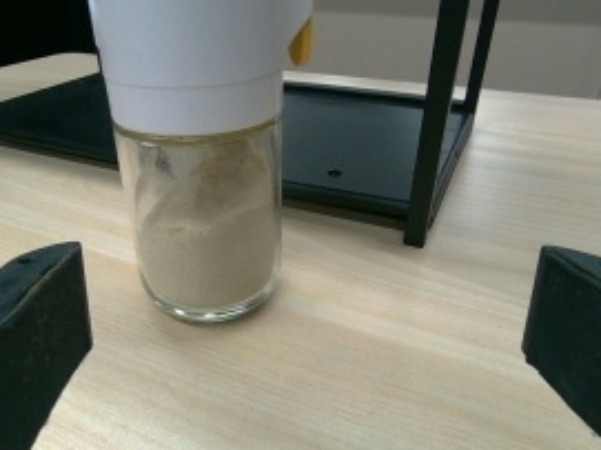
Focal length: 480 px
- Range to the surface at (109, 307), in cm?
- Maybe 23.7 centimetres.
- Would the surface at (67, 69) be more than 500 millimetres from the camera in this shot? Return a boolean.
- true
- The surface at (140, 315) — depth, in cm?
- It's about 23.2 centimetres away.
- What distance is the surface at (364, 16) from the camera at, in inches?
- 59.8 inches from the camera.
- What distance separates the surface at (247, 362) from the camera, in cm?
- The surface at (247, 362) sits about 21.0 centimetres away.
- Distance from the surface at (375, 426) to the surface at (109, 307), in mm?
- 140 millimetres
